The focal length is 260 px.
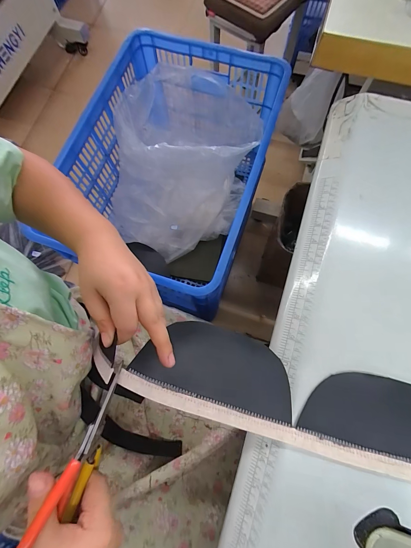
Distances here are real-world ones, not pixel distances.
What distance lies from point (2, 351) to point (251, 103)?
785mm

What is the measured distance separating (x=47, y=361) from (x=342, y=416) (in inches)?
11.92

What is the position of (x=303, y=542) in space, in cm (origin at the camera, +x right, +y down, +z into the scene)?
(9.2, 25.3, 24.4)

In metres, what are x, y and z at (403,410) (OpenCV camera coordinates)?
(0.208, 0.143, 0.272)

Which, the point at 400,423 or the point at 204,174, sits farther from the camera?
the point at 204,174

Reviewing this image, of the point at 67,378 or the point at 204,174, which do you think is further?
the point at 204,174

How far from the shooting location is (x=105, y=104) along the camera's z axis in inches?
24.01

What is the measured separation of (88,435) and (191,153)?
534 mm

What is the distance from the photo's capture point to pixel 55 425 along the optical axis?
29.8cm

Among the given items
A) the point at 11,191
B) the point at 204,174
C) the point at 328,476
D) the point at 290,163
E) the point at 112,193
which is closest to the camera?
the point at 328,476

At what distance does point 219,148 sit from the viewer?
0.568 m

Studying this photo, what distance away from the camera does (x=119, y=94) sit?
0.630 meters

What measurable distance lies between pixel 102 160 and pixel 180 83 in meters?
0.304

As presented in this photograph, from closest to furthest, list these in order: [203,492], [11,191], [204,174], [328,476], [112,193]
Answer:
[328,476] → [11,191] → [203,492] → [204,174] → [112,193]

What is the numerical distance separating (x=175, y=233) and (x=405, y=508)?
701 mm

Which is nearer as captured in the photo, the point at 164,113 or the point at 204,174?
the point at 204,174

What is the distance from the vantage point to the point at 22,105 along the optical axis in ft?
5.035

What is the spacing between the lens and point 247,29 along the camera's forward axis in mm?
803

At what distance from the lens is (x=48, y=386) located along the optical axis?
0.264 m

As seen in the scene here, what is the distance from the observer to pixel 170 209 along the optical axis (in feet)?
2.114

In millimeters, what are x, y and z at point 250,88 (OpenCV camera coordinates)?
(116, -486, 677)

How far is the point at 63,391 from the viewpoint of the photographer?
269 millimetres

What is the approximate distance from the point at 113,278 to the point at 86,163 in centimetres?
48.3
